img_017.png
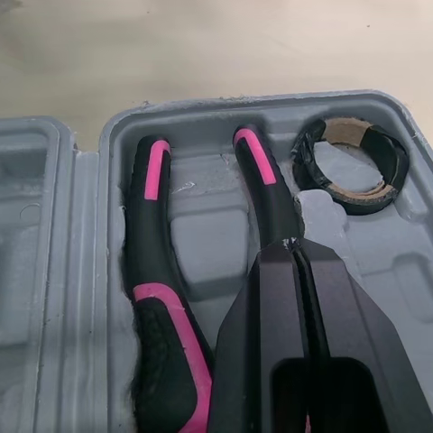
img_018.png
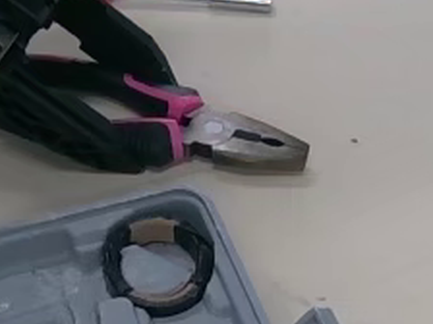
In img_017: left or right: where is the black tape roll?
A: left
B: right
B: right
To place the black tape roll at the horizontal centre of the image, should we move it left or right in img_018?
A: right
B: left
A: right
